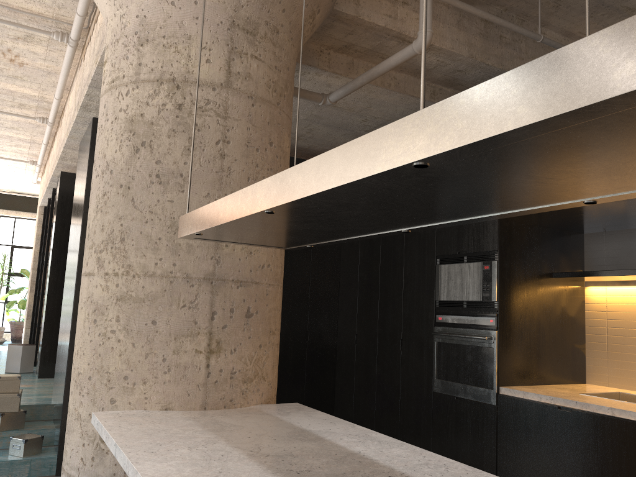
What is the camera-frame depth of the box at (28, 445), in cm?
451.4
